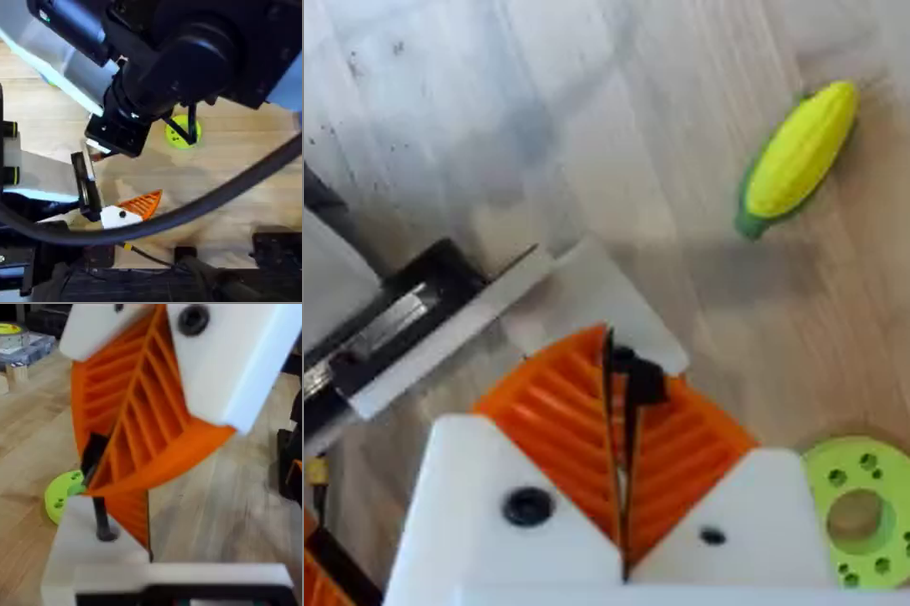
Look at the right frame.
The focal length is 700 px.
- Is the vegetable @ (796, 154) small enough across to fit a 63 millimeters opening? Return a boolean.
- true
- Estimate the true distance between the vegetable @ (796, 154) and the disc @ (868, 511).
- 206 millimeters
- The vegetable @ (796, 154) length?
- 94 millimeters
